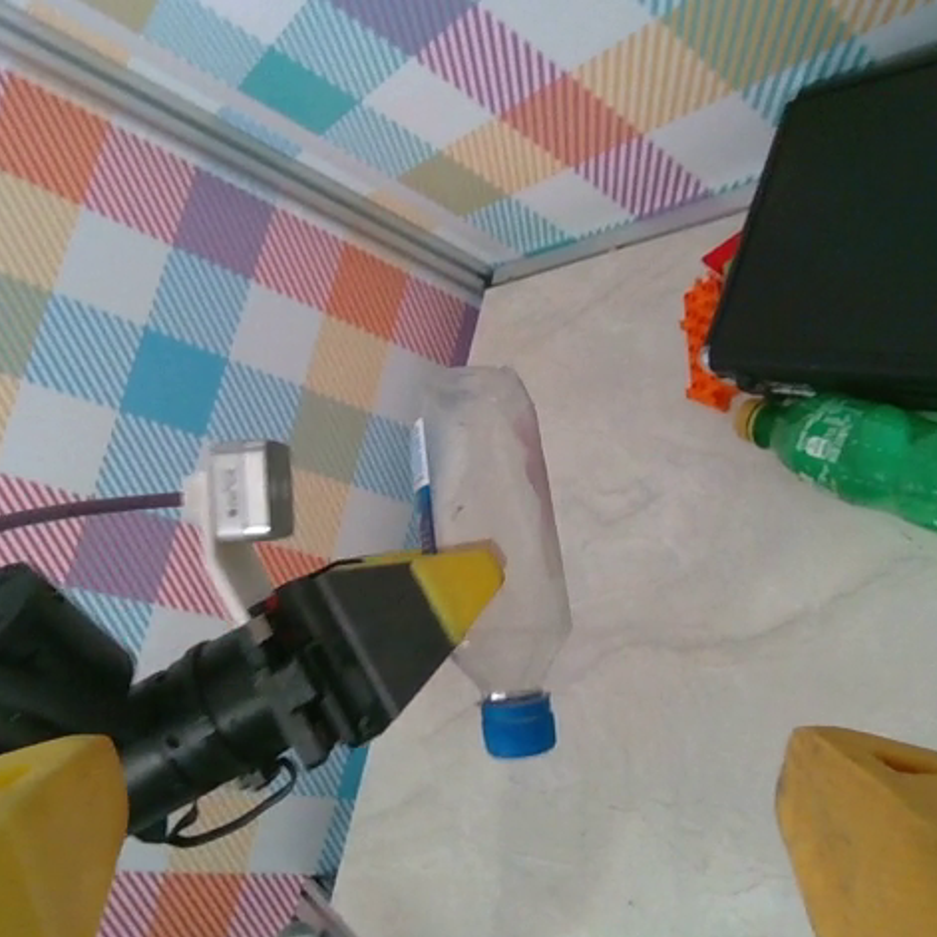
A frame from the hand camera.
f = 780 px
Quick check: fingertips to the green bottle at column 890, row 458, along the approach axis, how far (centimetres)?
Approx. 31.1 centimetres.
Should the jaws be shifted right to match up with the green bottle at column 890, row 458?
Yes
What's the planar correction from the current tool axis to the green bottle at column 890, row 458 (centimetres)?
24.0 centimetres right, then 10.1 centimetres down.
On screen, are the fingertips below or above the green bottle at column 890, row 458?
Below.
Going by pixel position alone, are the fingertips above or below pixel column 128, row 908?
Above.
